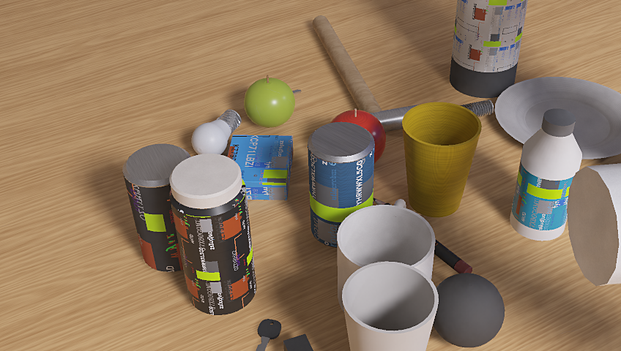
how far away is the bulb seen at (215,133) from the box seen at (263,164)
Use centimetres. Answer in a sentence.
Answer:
The Euclidean distance from the box seen at (263,164) to the bulb seen at (215,133) measures 7.8cm.
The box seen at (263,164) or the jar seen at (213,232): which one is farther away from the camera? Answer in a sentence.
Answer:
Of the box seen at (263,164) and the jar seen at (213,232), the camera is farther from the box.
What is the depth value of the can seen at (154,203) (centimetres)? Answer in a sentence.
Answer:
In this image, the depth of the can seen at (154,203) is roughly 71.4cm.
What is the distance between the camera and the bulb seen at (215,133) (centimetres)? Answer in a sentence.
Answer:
Seen from the camera, the bulb seen at (215,133) lies at a depth of 90.2cm.
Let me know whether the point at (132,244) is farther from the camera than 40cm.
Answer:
yes
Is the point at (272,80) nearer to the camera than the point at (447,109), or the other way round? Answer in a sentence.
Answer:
When the point at (447,109) and the point at (272,80) are compared by distance to the camera, the closer is the point at (447,109).
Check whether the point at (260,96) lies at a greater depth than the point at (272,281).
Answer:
yes
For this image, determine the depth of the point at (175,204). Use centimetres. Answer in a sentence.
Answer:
The point at (175,204) sits 65.6cm from the camera.
